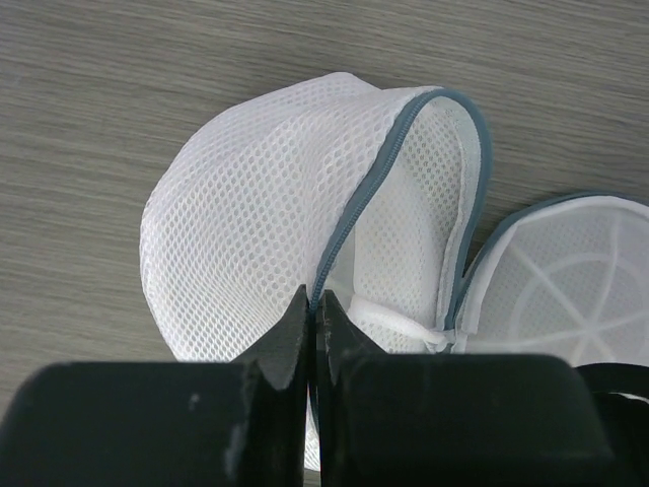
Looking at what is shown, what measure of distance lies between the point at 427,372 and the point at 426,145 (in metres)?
0.187

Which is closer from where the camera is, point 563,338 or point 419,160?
point 419,160

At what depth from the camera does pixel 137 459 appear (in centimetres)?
2.9

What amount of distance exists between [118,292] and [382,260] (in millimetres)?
162

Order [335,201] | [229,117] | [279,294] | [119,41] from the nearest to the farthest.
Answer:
[335,201] < [279,294] < [229,117] < [119,41]

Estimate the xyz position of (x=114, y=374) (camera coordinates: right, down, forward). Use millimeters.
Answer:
(-18, 11, 33)

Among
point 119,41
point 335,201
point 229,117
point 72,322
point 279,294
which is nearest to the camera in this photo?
point 335,201

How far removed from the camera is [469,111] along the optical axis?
0.198m

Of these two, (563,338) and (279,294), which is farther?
(563,338)

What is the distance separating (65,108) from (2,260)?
0.101m

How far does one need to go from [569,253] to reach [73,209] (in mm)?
298

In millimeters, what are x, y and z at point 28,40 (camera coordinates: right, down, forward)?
(-164, -114, 218)

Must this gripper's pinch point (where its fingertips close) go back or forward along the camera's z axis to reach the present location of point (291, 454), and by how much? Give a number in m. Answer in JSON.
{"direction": "back", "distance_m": 0.085}

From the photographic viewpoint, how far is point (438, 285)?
0.742ft

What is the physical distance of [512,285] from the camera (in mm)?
241

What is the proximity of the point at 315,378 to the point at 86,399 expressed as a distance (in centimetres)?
7.8

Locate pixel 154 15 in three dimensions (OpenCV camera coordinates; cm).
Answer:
(-9.4, -12.6, 21.6)

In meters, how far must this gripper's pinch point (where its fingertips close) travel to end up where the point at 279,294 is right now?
0.025

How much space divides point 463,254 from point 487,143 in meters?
0.062

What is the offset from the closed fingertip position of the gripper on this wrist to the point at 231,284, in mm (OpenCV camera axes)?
(-38, -1, 28)

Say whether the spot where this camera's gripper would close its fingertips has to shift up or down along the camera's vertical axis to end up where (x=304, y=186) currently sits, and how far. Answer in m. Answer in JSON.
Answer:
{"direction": "up", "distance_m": 0.042}

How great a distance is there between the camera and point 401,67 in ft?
0.729

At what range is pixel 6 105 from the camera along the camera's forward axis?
0.734 ft

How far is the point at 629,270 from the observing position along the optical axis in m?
0.243

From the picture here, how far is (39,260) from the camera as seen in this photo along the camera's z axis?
23.9cm

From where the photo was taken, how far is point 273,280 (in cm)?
16.9

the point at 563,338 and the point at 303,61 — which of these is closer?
the point at 303,61
